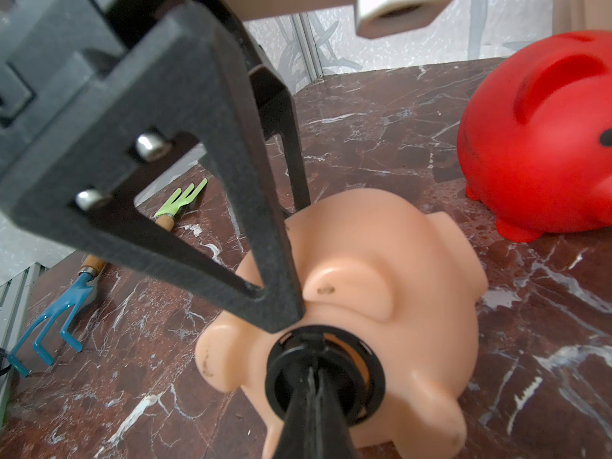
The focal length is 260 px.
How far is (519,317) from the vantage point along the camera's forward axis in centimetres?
14.9

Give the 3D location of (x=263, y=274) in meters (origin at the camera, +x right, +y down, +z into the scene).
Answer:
(-0.013, 0.013, 0.079)

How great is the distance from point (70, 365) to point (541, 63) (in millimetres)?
425

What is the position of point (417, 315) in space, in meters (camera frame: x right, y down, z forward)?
(0.037, 0.027, 0.085)

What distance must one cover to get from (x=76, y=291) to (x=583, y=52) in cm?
46.4

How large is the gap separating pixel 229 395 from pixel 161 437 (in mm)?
53

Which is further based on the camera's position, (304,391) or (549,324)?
(549,324)

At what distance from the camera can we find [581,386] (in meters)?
0.12

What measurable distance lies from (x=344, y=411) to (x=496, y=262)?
0.15 meters

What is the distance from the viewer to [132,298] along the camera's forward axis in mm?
302

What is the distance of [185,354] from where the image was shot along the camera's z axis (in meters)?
0.22

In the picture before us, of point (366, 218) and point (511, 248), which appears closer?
point (366, 218)

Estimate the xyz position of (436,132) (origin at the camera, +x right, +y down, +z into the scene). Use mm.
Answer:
(157, -109, 309)

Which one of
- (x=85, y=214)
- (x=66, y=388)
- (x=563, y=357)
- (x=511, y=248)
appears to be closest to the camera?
(x=85, y=214)

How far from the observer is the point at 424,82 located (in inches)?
16.38

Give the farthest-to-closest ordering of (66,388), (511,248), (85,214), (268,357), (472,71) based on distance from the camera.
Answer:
(472,71) → (66,388) → (511,248) → (268,357) → (85,214)

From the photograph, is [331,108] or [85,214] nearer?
[85,214]

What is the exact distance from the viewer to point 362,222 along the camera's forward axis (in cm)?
9.6

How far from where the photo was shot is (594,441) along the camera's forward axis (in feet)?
0.35

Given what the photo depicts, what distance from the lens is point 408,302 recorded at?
0.08 meters

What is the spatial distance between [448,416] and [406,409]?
0.01 m

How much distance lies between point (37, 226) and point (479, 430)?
18.7 centimetres

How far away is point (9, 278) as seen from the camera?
477 millimetres
